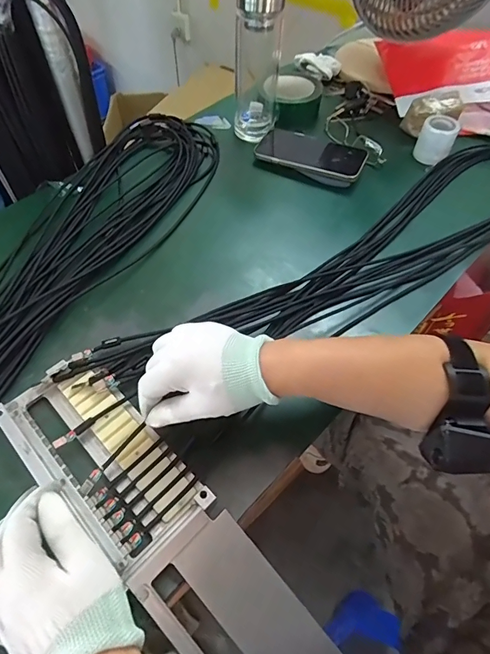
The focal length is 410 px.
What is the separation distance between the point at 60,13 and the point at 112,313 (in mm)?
353

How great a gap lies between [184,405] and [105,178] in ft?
1.34

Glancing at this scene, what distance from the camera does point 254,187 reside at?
60.4cm

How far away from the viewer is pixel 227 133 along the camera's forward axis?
2.141ft

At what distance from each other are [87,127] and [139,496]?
501mm

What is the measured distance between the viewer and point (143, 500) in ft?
1.13

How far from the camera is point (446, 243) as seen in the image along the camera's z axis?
524mm

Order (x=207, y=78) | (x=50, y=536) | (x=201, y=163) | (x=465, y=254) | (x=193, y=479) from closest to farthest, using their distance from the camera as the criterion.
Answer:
(x=50, y=536) → (x=193, y=479) → (x=465, y=254) → (x=201, y=163) → (x=207, y=78)

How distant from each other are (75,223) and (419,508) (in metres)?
0.52

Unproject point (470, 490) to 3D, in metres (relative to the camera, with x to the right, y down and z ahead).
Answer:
(0.201, 0.145, 0.377)

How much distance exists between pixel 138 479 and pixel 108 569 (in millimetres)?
79

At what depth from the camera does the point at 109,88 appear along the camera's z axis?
6.270 ft

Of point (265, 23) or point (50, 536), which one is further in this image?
point (265, 23)

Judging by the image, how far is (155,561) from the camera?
1.036ft

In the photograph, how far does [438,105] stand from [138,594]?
2.352 ft

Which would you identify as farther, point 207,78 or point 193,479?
point 207,78

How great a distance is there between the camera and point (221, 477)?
360mm

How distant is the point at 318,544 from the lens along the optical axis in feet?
3.36

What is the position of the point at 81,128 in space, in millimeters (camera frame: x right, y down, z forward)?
(-235, -285, 566)

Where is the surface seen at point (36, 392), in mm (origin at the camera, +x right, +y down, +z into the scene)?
(-205, 64, 395)

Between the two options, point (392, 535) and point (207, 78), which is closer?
point (392, 535)

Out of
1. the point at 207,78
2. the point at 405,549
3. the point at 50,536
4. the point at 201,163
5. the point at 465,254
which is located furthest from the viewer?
the point at 207,78

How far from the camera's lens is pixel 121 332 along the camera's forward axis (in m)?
0.45
